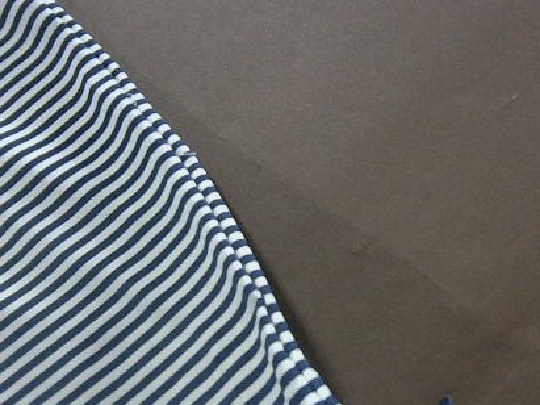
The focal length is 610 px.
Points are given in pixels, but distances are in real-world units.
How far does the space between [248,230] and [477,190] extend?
0.082 meters

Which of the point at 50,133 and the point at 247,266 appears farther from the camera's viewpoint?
the point at 50,133

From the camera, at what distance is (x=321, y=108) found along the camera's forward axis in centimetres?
22.3

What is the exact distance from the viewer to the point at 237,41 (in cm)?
23.8

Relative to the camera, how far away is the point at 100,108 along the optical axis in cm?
23.7

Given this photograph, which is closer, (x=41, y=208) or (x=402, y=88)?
(x=402, y=88)

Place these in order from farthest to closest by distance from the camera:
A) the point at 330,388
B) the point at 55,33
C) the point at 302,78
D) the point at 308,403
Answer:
the point at 55,33 > the point at 302,78 > the point at 330,388 > the point at 308,403

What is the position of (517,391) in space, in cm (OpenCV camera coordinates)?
(7.8, 6.0, 18.7)

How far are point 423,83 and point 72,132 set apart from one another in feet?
0.443

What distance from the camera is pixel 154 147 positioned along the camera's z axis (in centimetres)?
22.4

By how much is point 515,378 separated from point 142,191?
0.143 metres

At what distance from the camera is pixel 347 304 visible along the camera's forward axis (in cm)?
20.7

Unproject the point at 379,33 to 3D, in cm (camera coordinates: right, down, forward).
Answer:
(4.0, -6.3, 22.3)

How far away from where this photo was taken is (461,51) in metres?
0.213

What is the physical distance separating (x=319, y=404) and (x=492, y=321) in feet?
0.206

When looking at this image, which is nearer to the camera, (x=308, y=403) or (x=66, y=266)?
(x=308, y=403)

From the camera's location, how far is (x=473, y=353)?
193 mm

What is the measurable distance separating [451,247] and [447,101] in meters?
0.052

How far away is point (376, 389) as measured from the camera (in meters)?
0.198

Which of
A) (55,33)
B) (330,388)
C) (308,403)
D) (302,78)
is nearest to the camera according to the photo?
(308,403)

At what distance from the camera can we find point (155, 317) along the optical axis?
21.6cm

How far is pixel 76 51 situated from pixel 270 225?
104 mm

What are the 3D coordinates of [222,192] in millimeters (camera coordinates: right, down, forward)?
(-17, -4, 227)
